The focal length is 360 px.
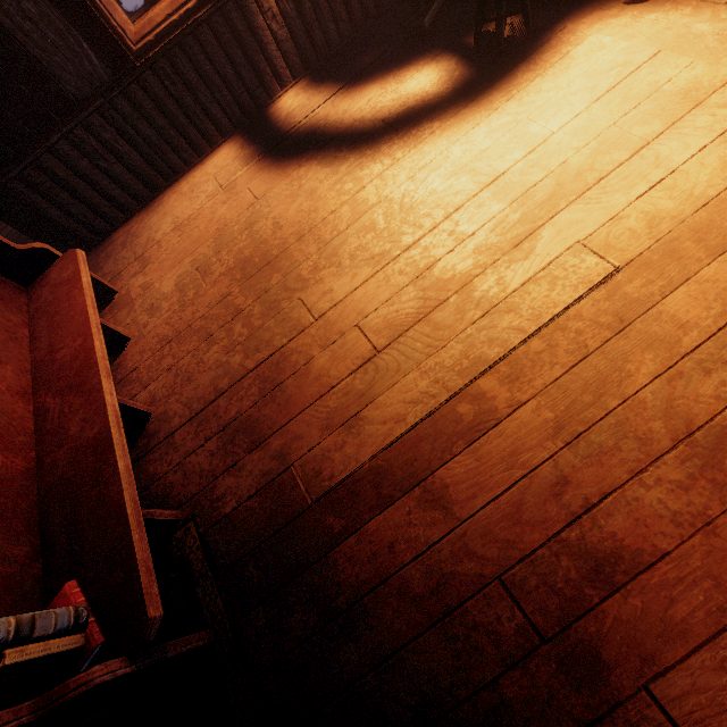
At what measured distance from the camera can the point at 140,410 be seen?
8.11ft

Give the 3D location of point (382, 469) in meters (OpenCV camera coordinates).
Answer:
(0.10, 0.54, 1.86)

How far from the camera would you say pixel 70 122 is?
3.07 m

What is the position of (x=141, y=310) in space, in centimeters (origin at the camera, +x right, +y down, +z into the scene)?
(-190, -45, 310)

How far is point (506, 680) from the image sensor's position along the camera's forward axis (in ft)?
4.53

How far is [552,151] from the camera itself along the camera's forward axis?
90.0 inches

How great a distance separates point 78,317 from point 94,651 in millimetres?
1957

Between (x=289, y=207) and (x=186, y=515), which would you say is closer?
(x=186, y=515)

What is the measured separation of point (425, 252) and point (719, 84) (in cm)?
188

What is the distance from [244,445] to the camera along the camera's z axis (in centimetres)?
220

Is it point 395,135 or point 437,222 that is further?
point 395,135

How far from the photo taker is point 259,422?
2234 mm

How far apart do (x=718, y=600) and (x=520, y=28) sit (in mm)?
3812

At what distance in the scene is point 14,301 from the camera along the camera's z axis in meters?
2.66

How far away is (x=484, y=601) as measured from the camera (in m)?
1.50

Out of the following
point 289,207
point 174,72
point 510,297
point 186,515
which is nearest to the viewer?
point 510,297

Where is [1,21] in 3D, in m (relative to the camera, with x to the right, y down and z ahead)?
(-2.55, -2.42, 2.57)

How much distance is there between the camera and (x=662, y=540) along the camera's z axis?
1381 millimetres

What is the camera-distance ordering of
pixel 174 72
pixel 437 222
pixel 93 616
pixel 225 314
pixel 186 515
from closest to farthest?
pixel 93 616 → pixel 186 515 → pixel 437 222 → pixel 225 314 → pixel 174 72

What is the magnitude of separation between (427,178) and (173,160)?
8.84 ft

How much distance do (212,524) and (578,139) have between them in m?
3.19

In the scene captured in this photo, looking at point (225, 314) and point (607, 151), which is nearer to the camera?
point (607, 151)

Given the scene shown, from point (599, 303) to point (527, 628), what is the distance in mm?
1492
